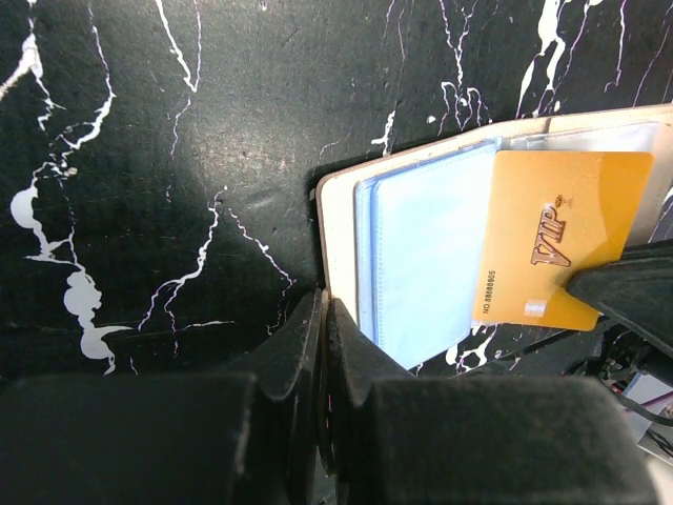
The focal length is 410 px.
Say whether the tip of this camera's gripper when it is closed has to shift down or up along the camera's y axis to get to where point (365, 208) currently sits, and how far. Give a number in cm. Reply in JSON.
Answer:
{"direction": "up", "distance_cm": 3.4}

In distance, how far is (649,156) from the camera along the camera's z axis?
0.464 feet

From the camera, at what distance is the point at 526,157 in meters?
0.153

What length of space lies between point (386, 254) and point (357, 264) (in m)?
0.011

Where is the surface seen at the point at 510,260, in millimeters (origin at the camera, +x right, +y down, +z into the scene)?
(78, 2, 175)

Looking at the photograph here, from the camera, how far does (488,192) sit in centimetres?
16.1

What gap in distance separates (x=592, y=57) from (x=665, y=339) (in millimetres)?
121

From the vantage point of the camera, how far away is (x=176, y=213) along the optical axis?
110 mm

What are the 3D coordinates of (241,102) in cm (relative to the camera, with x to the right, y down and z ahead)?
(-2.3, -4.0, 10.7)

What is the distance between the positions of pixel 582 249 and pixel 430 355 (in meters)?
0.077

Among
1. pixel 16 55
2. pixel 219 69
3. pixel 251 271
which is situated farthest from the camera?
pixel 251 271

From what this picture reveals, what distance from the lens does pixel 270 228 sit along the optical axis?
0.419 ft

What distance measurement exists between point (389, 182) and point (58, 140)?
91 mm

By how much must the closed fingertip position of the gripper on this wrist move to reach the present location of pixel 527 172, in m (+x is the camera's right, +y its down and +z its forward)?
(0.077, -0.051, 0.006)

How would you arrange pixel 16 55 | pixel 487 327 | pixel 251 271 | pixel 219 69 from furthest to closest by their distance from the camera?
pixel 487 327, pixel 251 271, pixel 219 69, pixel 16 55

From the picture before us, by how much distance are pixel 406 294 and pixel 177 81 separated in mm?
108

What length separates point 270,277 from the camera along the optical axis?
5.34 inches

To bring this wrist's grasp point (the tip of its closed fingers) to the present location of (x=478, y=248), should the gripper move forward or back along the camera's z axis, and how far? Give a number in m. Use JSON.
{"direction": "forward", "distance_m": 0.024}

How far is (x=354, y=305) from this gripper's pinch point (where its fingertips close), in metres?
0.013

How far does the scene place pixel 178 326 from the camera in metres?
0.126

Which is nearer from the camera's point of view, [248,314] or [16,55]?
[16,55]

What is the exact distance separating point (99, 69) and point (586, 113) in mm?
185

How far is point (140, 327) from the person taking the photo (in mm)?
119

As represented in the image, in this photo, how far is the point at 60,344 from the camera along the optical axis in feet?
0.359

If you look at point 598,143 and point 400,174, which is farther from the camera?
point 598,143

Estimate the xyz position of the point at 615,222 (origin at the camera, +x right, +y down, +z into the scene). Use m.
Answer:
(0.110, -0.013, 0.156)

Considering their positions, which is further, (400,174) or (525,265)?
(525,265)
